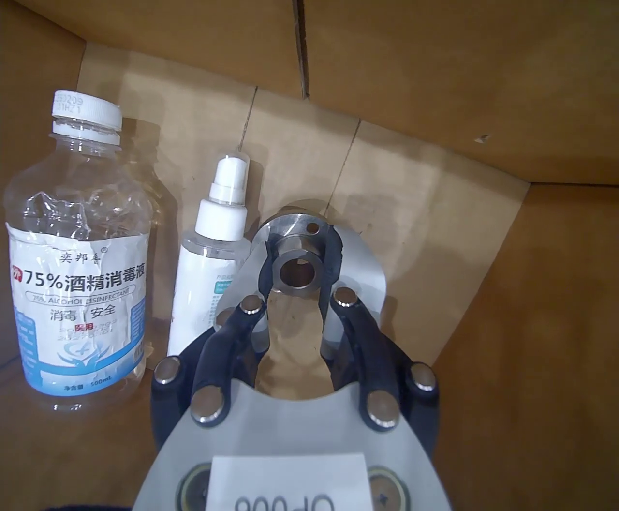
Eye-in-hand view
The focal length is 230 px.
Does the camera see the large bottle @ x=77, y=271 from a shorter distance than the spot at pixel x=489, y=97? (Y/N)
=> N
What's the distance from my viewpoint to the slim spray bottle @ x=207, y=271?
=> around 12.0 cm
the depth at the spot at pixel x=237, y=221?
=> around 12.4 cm
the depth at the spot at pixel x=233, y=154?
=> around 12.9 cm
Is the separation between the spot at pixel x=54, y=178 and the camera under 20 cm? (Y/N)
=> Y
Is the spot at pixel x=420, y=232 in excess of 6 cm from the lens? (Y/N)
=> Y
